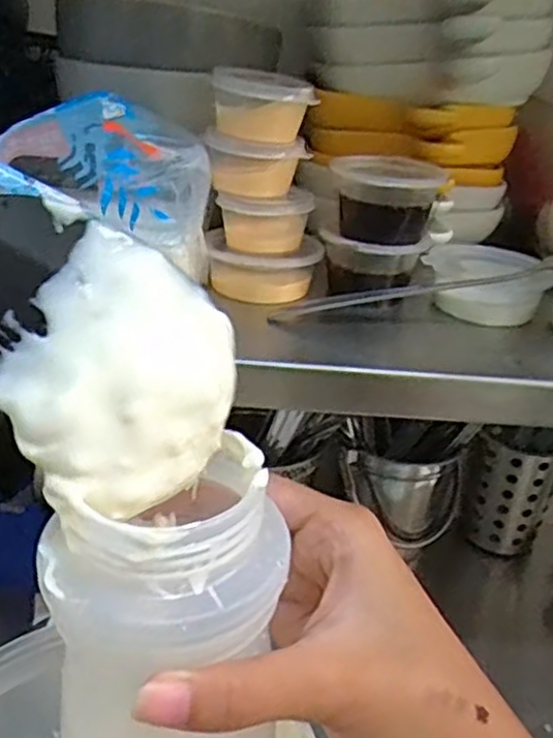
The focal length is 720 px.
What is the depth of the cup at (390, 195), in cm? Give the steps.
Endpoints: (332, 182), (450, 182)
Actual span: about 6.7 cm
Span in pixels = 450 - 332 = 118 px
Distance = focal length * actual span / span in pixels = 720 * 6.7 / 118 = 40.9 cm
